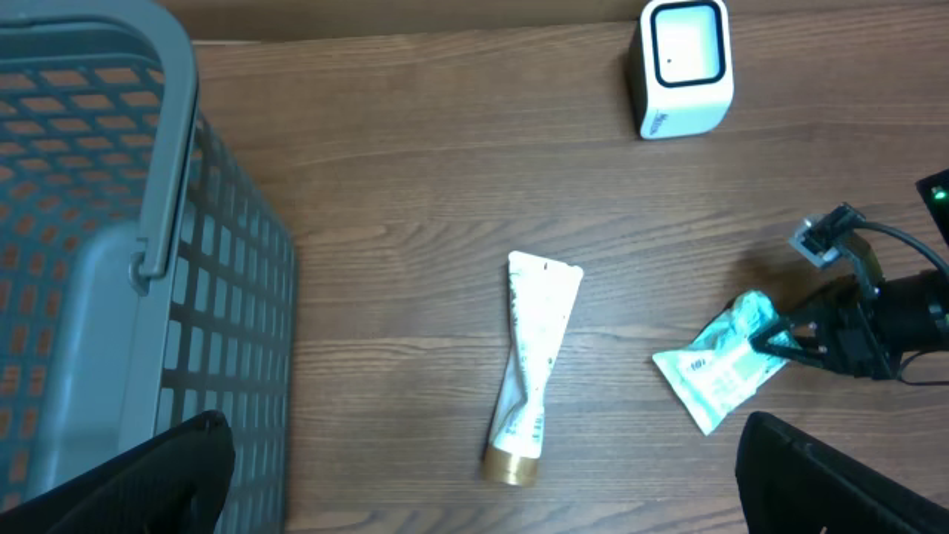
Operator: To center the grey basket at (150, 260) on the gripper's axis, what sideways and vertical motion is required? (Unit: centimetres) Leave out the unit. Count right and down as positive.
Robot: (-15.5, 2.4)
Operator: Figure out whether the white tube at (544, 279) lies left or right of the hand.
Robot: right
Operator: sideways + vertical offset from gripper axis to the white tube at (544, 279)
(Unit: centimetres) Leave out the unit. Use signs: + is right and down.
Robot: (6.6, 14.5)
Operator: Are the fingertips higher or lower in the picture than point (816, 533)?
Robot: higher
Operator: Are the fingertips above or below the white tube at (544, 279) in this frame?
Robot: below
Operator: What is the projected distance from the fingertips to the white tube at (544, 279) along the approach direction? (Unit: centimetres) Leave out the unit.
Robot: 34.8
